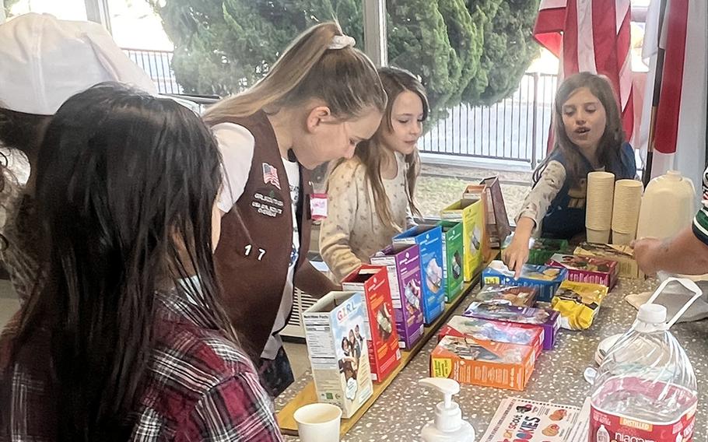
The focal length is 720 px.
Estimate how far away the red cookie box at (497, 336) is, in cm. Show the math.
Opposite edges: (443, 327), (542, 344)
Real span ≈ 18.0 cm
Span in the image = √((542 - 443)² + (344 - 327)²) = 100 px
Distance from the camera = focal length × real span / span in the image = 720 × 18.0 / 100 = 129.6 cm
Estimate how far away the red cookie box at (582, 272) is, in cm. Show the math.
Opposite edges: (548, 261), (617, 277)
Real span ≈ 15.9 cm
Span in the image = √((617 - 548)² + (277 - 261)²) = 71 px
Distance from the camera = focal length × real span / span in the image = 720 × 15.9 / 71 = 161.2 cm
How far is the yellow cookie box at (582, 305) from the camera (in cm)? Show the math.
Opposite edges: (551, 301), (602, 301)
Real span ≈ 10.3 cm
Span in the image = 602 - 551 = 51 px
Distance from the camera = focal length × real span / span in the image = 720 × 10.3 / 51 = 145.4 cm
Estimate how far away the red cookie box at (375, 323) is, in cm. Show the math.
Opposite edges: (359, 266), (394, 370)
Real span ≈ 18.7 cm
Span in the image = √((394 - 359)² + (370 - 266)²) = 110 px
Distance from the camera = focal length × real span / span in the image = 720 × 18.7 / 110 = 122.4 cm
